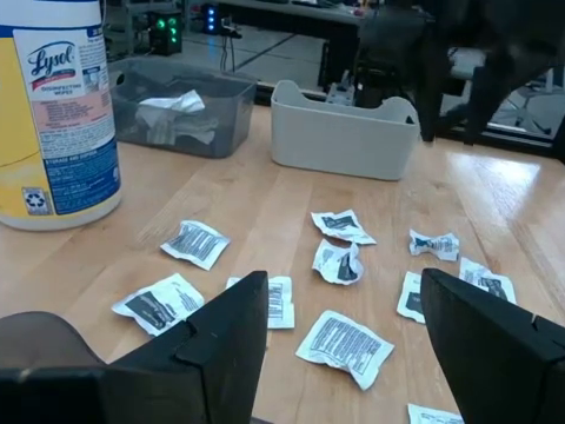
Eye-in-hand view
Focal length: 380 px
Operator: From this vantage point, how far off is the packets near (341, 345)? Round it. Say it as you would aloud.
Robot: Twenty-six centimetres
Operator: Which is farther away in this picture, the surface at (42, 222) or the surface at (513, 157)?
Robot: The surface at (513, 157)
Operator: The surface at (525, 230) or the surface at (487, 38), which one's closer?
Robot: The surface at (487, 38)
Operator: Quick one: depth of the surface at (204, 152)? Round it. Say it as you would aloud.
Robot: Fifty centimetres
Operator: What's the depth of the surface at (264, 147) in this frame? Round it. Say it as you would aloud.
Robot: Fifty-five centimetres
